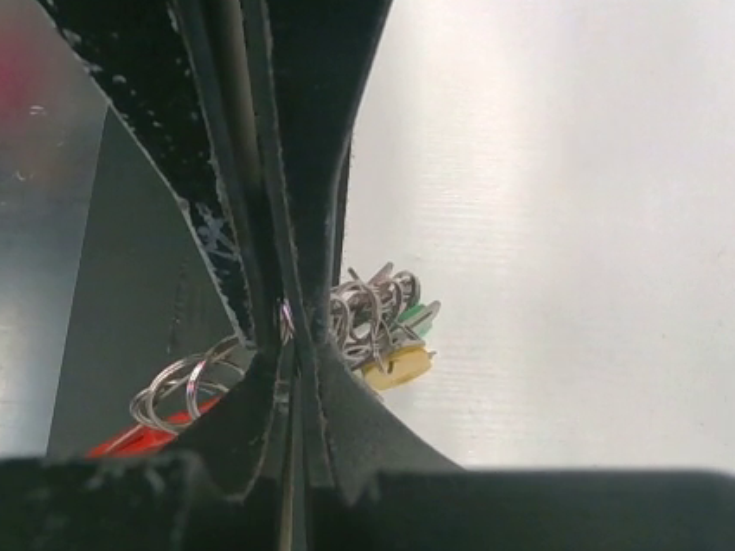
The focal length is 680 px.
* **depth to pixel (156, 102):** 77 millimeters
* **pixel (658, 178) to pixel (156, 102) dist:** 378 millimeters
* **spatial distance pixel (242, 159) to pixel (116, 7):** 26 millimeters
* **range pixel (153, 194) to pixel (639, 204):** 289 millimeters
